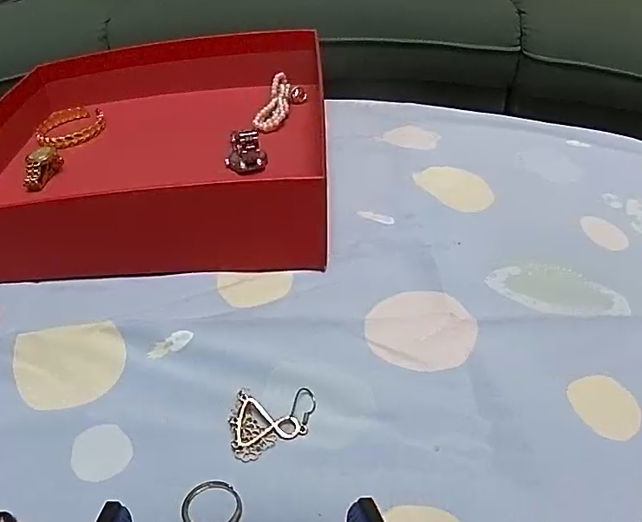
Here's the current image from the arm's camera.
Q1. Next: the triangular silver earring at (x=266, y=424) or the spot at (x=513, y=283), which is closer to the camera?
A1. The triangular silver earring at (x=266, y=424), it seems.

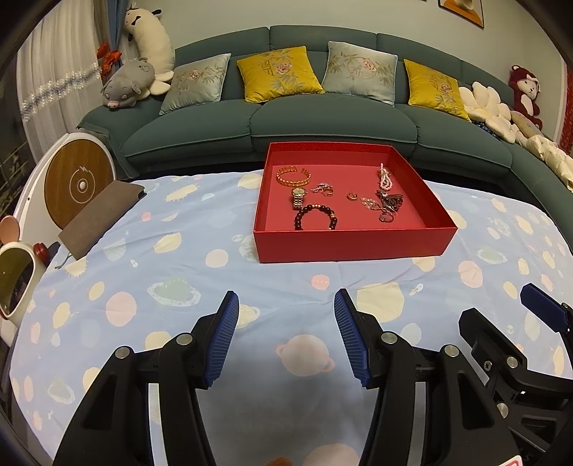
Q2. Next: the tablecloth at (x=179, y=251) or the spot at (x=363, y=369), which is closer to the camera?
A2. The spot at (x=363, y=369), it seems.

